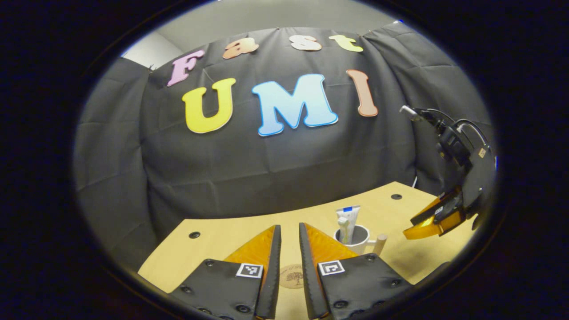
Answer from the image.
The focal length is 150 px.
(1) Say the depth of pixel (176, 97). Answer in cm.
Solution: Around 58.2 cm
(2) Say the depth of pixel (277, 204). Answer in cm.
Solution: Around 69.3 cm
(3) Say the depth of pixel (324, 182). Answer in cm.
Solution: Around 68.7 cm
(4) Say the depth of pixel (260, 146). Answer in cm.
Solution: Around 65.6 cm
